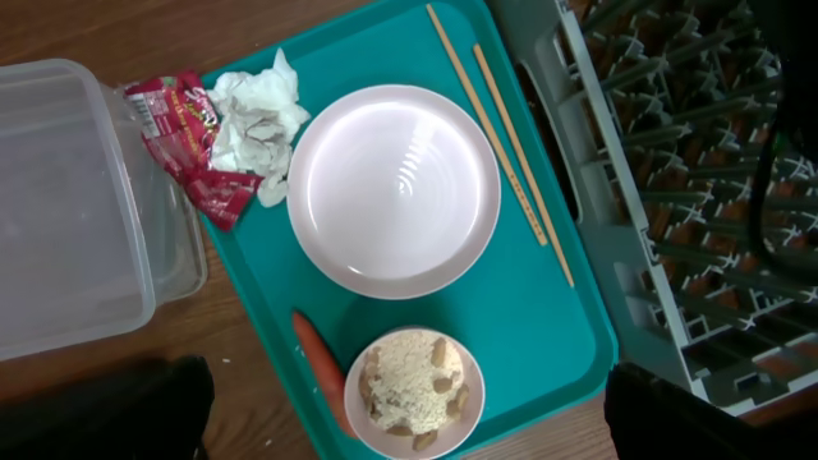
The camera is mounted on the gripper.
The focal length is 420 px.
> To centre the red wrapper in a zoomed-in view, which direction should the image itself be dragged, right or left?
Right.
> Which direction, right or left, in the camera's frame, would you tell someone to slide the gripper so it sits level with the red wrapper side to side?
Left.
